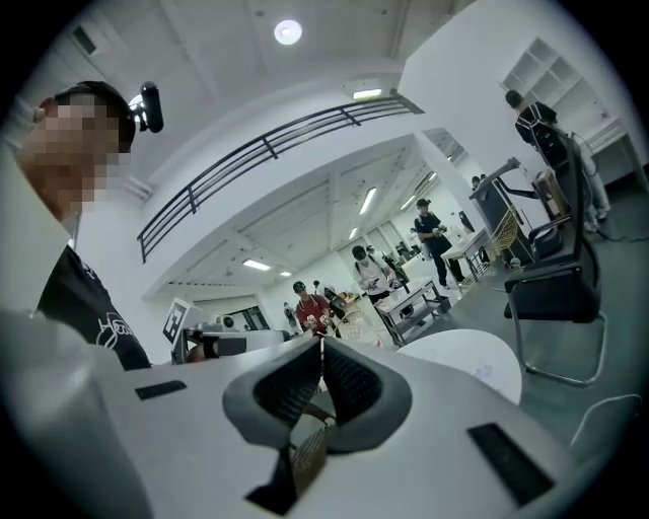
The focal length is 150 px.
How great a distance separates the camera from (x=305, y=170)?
1.75m

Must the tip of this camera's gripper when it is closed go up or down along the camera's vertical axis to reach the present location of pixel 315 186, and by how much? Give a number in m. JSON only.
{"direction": "up", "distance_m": 1.387}

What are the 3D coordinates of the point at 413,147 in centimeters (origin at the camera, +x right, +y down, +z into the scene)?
(156.2, -200.8, 204.4)

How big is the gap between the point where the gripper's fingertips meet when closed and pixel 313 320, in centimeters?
200.3

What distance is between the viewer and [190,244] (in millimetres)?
1676

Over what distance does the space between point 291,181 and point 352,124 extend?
66.10 inches

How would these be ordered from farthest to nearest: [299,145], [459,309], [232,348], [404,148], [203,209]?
[404,148] → [299,145] → [203,209] → [459,309] → [232,348]

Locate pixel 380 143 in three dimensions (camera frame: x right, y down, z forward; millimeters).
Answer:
(849, -1761, 1826)

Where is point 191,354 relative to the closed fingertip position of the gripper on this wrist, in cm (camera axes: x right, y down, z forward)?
(-16.9, 6.8, 4.2)

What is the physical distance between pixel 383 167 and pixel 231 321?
3.94 metres

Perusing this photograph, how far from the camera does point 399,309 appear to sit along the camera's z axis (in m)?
1.55

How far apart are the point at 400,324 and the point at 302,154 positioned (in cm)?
255.4

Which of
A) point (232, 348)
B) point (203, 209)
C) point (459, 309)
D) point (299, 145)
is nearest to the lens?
point (232, 348)

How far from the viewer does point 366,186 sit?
344.5 cm

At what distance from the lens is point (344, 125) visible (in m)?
2.07

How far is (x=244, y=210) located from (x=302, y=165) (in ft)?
3.05

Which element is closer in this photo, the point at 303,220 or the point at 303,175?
the point at 303,175

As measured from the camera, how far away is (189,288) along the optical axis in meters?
2.84

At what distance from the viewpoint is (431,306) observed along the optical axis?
5.358 feet

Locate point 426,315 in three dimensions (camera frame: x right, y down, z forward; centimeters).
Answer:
(121.4, 61.3, 154.4)

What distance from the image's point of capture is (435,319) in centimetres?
172.3

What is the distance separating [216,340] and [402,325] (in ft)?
6.57

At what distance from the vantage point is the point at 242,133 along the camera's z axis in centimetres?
223.1

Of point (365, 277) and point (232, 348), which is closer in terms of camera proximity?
point (232, 348)

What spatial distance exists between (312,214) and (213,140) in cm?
267.0

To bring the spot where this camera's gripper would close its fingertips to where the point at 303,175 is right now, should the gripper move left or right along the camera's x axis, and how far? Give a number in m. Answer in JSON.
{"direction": "left", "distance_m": 0.234}

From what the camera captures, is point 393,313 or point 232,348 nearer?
point 232,348
